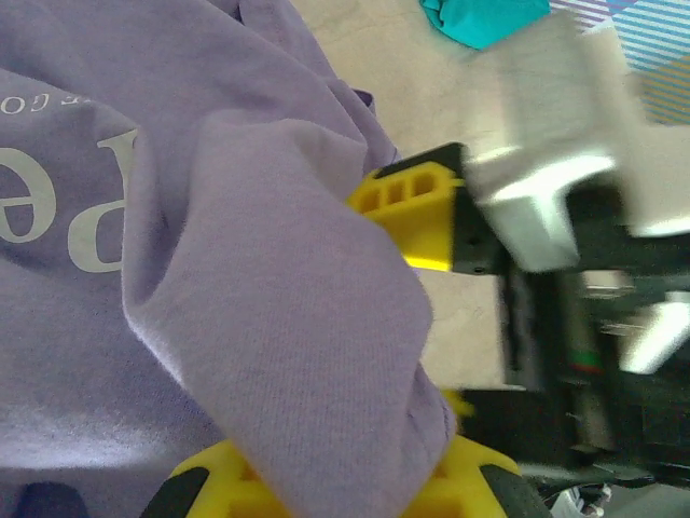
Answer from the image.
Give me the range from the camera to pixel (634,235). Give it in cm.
7.4 centimeters.
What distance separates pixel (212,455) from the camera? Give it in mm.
66 millimeters.
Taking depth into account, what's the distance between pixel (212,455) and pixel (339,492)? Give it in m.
0.022 meters.
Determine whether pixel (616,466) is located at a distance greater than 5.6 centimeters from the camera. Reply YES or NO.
YES.
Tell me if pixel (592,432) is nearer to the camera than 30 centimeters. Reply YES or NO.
YES.
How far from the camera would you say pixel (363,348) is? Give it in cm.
7.1 centimeters.
